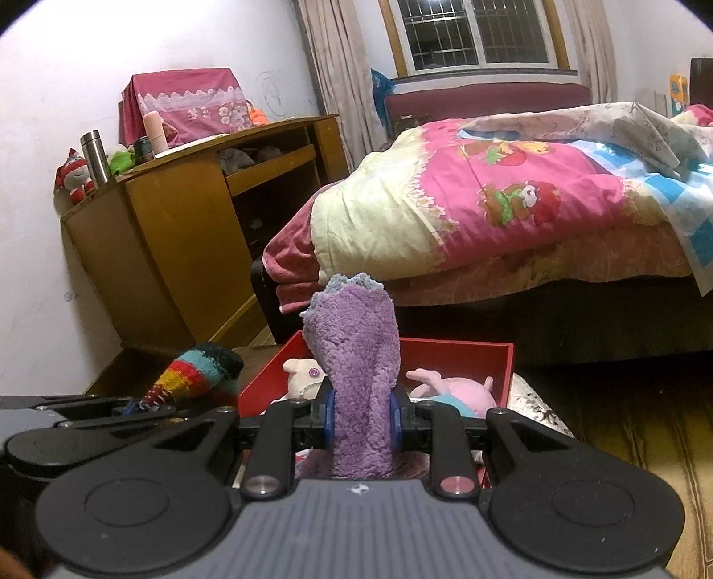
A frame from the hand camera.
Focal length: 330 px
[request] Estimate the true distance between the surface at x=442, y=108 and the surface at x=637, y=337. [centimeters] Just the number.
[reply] 235.4
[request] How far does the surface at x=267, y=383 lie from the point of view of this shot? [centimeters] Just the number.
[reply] 38.8
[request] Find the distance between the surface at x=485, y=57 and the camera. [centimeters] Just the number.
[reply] 204.3
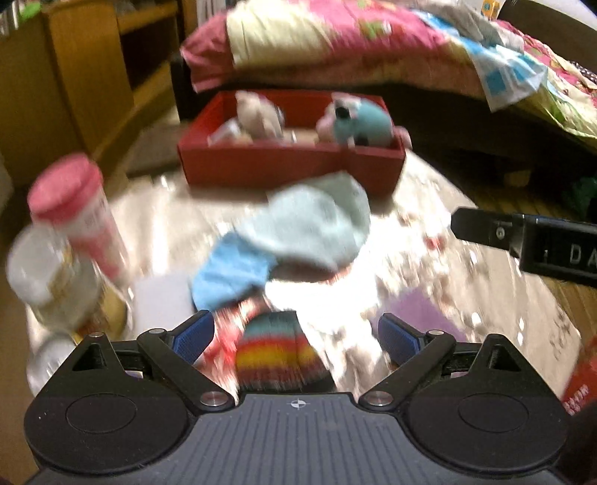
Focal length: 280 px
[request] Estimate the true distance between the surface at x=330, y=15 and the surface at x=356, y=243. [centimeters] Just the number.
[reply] 46.3
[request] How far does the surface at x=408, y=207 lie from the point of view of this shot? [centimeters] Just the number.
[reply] 34.5
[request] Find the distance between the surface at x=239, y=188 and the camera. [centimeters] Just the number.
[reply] 35.3
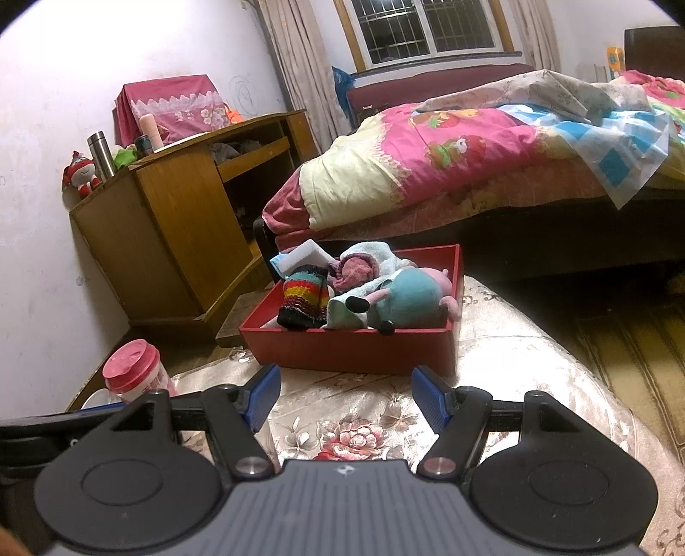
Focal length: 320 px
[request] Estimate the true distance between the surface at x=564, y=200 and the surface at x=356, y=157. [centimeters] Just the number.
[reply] 39.5
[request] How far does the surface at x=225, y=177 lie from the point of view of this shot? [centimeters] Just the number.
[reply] 100.4
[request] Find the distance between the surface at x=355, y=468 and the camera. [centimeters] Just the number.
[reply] 5.6
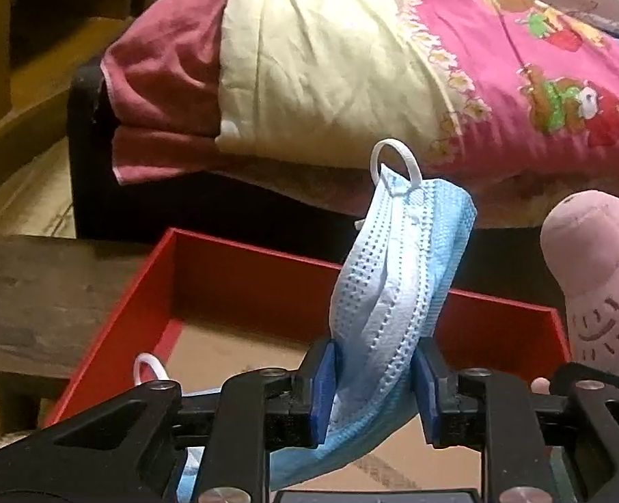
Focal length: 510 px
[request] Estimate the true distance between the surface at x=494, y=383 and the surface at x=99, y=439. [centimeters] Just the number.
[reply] 7.7
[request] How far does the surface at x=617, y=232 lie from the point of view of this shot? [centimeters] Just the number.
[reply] 16.4
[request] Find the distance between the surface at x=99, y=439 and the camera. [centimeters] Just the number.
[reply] 8.4
